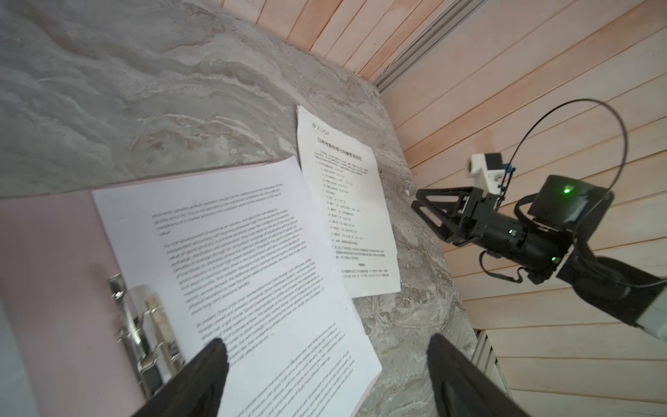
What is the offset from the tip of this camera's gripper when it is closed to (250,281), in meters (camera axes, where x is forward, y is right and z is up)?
(0.156, -0.081, -0.016)

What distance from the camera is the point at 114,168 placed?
0.206m

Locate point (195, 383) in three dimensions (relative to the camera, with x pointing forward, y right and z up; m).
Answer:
(0.072, -0.040, -0.048)

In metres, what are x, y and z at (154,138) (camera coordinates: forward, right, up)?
(0.236, -0.174, 0.072)

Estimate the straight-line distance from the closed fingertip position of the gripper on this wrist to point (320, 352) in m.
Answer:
0.210

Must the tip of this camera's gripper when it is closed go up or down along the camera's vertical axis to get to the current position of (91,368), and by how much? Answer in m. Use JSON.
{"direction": "down", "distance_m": 0.047}

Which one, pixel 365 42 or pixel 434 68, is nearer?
pixel 365 42

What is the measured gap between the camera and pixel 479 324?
2.105 feet

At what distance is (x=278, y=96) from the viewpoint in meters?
0.384

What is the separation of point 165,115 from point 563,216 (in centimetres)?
49.6

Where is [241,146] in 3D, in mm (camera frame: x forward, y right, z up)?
(303, -111, 83)

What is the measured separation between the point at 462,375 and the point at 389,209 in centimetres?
44.7

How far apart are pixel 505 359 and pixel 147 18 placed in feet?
3.119

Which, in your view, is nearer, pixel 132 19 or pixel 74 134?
pixel 74 134

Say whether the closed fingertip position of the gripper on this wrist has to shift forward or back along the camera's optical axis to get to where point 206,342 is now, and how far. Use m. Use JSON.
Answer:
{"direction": "forward", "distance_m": 0.113}

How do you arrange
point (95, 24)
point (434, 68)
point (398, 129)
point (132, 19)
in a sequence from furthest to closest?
point (398, 129)
point (434, 68)
point (132, 19)
point (95, 24)

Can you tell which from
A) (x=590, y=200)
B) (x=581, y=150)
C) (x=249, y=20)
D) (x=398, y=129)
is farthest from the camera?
(x=398, y=129)

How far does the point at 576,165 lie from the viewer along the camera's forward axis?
493 millimetres

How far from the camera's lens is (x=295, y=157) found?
0.355 metres

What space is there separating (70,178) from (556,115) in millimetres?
786

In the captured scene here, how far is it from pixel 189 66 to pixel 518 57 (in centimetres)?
66.9

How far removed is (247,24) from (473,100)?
21.54 inches

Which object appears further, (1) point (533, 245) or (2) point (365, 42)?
(2) point (365, 42)

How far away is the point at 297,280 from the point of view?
288 mm

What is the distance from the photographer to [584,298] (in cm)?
28.2

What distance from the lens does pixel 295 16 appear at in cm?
45.4

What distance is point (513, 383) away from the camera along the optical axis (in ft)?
1.991
